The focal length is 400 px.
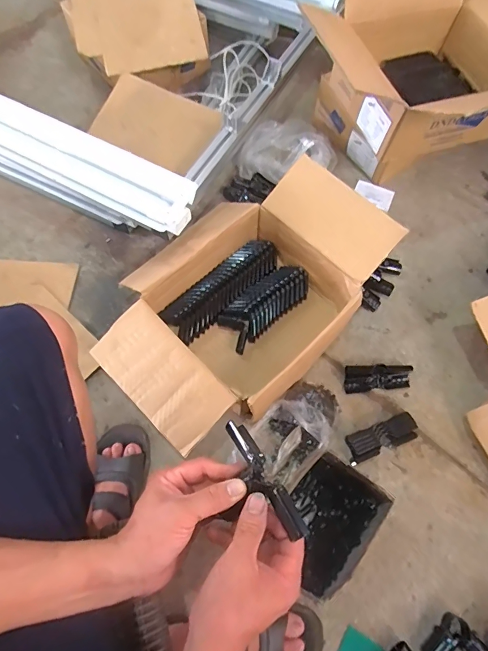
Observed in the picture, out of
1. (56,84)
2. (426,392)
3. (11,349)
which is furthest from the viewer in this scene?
(56,84)

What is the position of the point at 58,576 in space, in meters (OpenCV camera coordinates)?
(-0.161, 0.217, 0.347)

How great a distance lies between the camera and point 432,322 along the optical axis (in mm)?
875

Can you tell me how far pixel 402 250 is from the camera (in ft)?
3.12

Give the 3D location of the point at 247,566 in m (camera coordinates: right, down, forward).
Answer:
(0.003, 0.207, 0.346)

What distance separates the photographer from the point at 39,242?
0.95 metres

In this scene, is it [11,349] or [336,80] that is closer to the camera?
[11,349]

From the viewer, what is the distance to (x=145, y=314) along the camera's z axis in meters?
0.72

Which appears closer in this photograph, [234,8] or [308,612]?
[308,612]

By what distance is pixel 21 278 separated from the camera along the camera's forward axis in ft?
3.00

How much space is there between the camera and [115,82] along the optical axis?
3.433 ft

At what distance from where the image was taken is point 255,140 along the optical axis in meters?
1.03

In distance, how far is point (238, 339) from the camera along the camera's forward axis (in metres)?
0.83

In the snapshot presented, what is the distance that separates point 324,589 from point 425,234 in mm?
790

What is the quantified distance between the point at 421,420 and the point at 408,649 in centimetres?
36.8

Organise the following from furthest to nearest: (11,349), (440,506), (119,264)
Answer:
(119,264) > (440,506) > (11,349)

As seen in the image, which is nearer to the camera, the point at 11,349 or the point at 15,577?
the point at 15,577

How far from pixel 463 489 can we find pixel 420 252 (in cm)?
52.2

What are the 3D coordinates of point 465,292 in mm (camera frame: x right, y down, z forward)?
(497, -74, 900)

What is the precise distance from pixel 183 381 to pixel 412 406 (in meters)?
0.46

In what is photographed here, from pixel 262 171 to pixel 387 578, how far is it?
90.2 cm

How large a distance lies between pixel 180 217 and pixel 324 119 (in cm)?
57.8

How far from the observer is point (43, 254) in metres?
0.94
